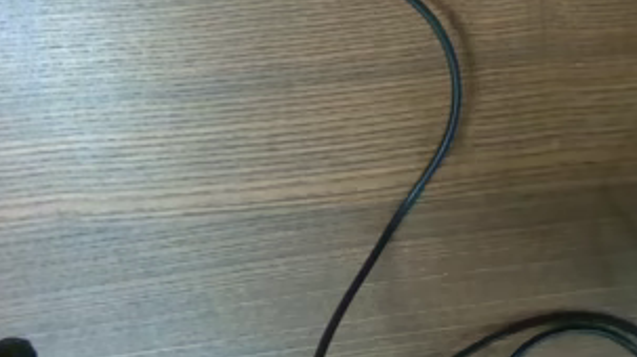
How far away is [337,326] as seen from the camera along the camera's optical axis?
29.0cm

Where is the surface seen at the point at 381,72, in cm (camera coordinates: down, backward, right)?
(-4.2, -26.6, 2.5)

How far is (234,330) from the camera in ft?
0.96

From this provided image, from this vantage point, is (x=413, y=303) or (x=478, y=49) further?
(x=413, y=303)

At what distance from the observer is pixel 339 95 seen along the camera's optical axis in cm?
26.9

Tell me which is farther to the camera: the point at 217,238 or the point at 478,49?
the point at 217,238

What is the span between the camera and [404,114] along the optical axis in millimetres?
269

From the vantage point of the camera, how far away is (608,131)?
10.48 inches

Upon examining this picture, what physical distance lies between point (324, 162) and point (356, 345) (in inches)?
3.13

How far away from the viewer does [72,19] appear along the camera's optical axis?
26.8cm

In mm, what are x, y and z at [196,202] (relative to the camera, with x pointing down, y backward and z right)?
(9, -282, -49)

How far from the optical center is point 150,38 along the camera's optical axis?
26.8 centimetres

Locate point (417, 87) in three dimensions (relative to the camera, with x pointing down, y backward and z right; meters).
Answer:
(-0.036, -0.267, 0.039)

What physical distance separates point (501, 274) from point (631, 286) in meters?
0.06

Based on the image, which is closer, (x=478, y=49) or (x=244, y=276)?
(x=478, y=49)

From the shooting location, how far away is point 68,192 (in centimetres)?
28.3

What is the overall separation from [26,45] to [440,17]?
0.529 ft

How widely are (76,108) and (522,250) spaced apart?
18.8cm

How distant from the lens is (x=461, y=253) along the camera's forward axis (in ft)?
0.92

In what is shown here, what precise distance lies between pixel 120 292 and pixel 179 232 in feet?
0.12

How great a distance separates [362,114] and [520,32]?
0.229 feet
